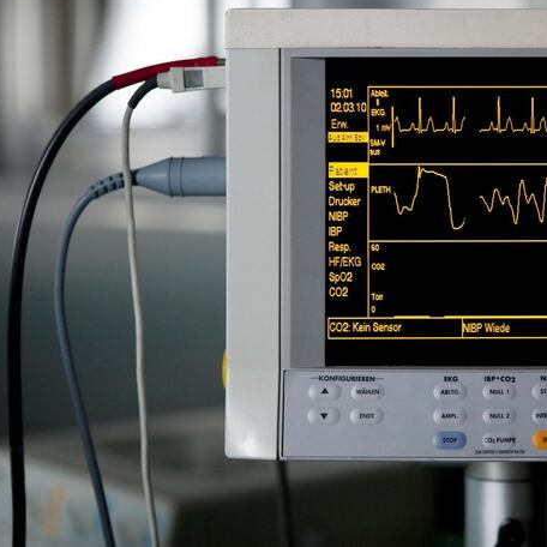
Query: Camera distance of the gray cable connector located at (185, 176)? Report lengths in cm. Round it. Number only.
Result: 79
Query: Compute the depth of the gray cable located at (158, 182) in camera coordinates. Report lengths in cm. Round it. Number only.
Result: 80
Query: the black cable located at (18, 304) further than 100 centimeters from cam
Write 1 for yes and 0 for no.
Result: 0
